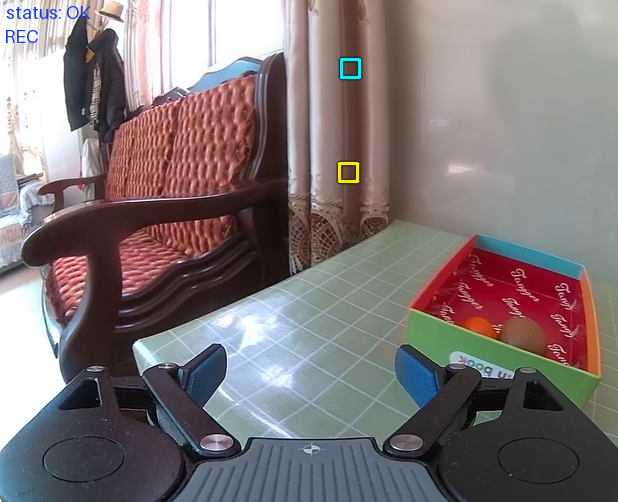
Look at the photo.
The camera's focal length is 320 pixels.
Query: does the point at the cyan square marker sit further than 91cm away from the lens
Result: No.
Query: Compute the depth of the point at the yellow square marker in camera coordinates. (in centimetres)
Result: 63.9
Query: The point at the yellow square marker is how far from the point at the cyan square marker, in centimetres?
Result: 21.6
